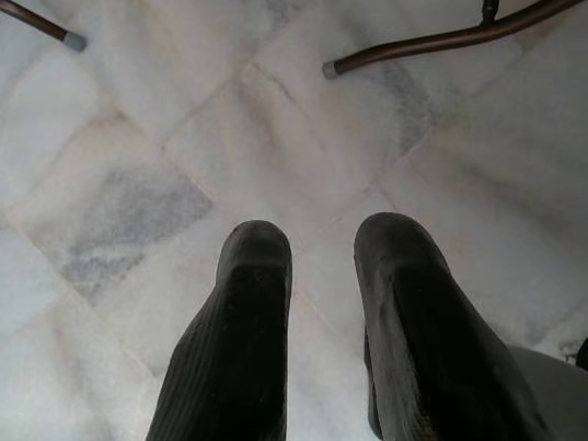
(1) does the marble floor at 136,176 exceed 35 cm in distance from the camera
Solution: Yes.
(2) Tell me the distance between the camera and the point at 438,161. (in cm) A rough figure will do.
Solution: 66
(3) The point at 352,114 is how far from the camera? (in cm) A rough figure will do.
Solution: 67
(4) Depth of the point at 311,264 from the viewer? (in cm) A rough figure will do.
Solution: 65
(5) From this vantage point, how far off is the point at 111,399? (in cm) A rough figure will do.
Solution: 66
